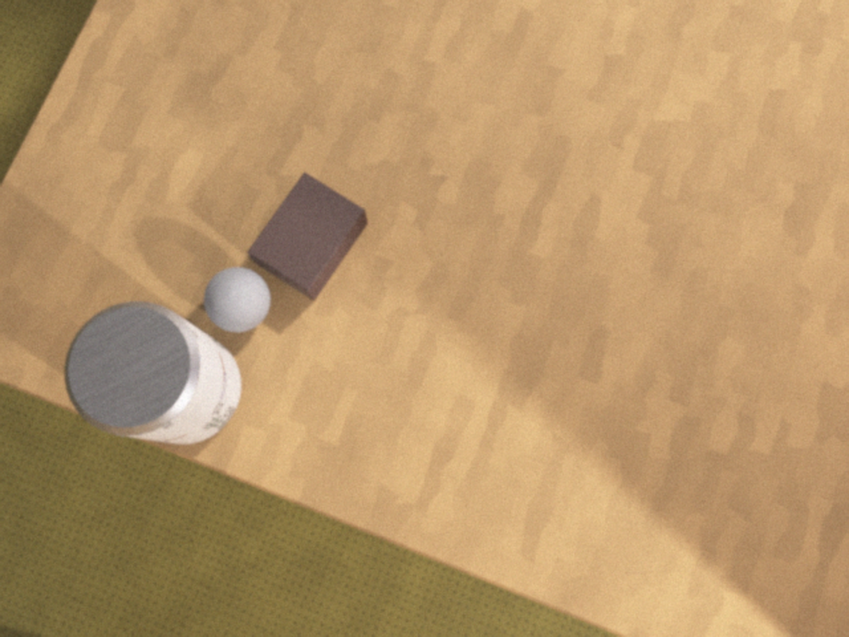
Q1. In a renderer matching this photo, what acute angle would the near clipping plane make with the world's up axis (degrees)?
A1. 79

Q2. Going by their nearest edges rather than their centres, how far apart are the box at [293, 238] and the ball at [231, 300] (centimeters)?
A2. 0.7

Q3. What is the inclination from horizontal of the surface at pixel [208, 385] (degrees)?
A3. 90

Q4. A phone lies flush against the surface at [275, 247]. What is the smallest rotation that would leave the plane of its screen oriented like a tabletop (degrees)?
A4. 0

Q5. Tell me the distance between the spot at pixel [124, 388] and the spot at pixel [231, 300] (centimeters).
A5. 10.1

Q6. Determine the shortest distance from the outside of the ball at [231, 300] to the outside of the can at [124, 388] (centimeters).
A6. 0.8

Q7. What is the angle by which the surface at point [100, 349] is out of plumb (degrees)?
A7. 90

